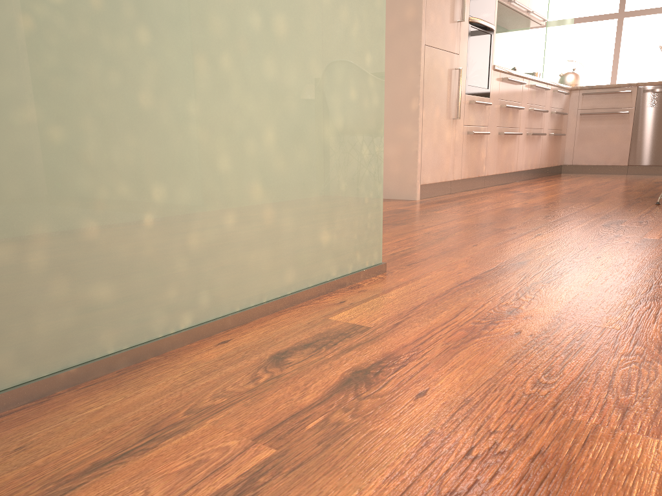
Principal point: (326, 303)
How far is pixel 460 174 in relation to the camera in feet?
13.3

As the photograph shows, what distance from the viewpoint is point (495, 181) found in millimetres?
4675

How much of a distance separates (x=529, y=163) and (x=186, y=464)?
526 cm

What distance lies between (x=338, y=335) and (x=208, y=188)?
36 cm

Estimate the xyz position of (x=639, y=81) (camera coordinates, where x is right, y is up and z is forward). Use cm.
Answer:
(548, 389, 999)

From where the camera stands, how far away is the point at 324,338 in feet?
3.49

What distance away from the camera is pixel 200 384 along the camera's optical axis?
34.0 inches

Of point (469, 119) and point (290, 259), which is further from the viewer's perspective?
point (469, 119)

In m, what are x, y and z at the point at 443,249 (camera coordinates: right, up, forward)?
(0.39, 0.18, 1.93)

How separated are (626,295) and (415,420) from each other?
2.77ft

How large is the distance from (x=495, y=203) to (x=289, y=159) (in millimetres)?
2424

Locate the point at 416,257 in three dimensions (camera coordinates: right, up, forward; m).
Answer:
(0.28, 0.15, 1.80)

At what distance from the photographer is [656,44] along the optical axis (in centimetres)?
973

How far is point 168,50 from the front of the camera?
0.92m

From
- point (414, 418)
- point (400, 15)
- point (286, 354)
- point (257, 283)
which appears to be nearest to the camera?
point (414, 418)

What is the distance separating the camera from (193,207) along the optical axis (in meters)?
1.01

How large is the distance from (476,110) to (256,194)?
3.42m

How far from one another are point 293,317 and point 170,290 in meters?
0.29

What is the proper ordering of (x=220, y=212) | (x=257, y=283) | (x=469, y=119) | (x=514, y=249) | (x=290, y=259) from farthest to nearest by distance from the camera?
1. (x=469, y=119)
2. (x=514, y=249)
3. (x=290, y=259)
4. (x=257, y=283)
5. (x=220, y=212)

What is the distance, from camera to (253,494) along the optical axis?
0.59 m

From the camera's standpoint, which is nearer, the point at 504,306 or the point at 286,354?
the point at 286,354

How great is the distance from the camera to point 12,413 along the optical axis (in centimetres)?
78

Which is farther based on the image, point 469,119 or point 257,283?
point 469,119
